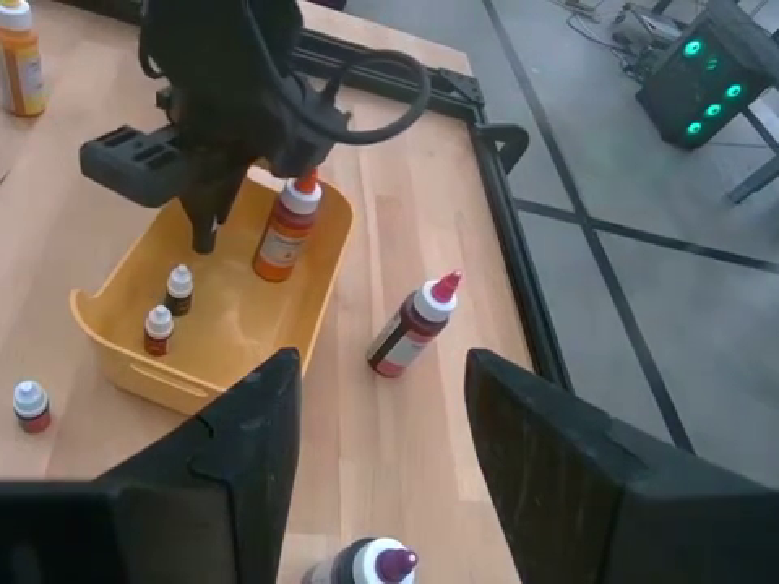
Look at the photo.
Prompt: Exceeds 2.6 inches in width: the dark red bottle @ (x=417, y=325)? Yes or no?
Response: No

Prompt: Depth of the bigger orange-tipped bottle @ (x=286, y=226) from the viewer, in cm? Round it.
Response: 40 centimeters

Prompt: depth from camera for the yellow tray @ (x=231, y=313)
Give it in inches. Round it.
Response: 16 inches

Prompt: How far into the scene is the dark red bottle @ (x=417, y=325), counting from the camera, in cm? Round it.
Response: 38 centimeters

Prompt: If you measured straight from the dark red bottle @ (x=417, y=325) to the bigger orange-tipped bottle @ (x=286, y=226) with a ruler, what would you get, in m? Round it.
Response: 0.12 meters

